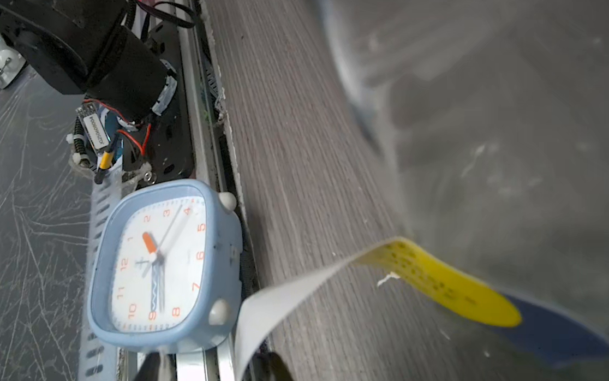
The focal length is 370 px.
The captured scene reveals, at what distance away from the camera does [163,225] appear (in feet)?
0.705

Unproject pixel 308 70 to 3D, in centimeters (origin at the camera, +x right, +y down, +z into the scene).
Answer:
(0.1, -7.9, 25.8)

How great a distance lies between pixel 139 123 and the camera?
292mm

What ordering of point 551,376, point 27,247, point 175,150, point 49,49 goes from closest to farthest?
point 551,376 < point 49,49 < point 175,150 < point 27,247

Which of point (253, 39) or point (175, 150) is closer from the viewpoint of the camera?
point (175, 150)

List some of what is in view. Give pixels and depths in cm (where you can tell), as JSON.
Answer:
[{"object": "bottle", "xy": [563, 83], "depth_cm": 19.2}, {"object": "label", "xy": [445, 281]}]

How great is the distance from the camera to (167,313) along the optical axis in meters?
0.191

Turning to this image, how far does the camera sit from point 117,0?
224 mm

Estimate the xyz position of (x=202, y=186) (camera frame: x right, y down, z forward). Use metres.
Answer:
(-0.061, -0.002, 0.209)

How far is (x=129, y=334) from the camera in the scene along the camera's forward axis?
0.185 m

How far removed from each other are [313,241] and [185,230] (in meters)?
0.072

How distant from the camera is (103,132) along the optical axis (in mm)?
300

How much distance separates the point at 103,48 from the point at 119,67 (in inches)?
0.80

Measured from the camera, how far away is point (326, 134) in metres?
0.233

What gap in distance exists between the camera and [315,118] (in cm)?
24.0

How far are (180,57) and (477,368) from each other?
29.6 centimetres

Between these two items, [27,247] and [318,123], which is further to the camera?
[27,247]

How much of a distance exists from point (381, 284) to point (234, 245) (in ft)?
0.260
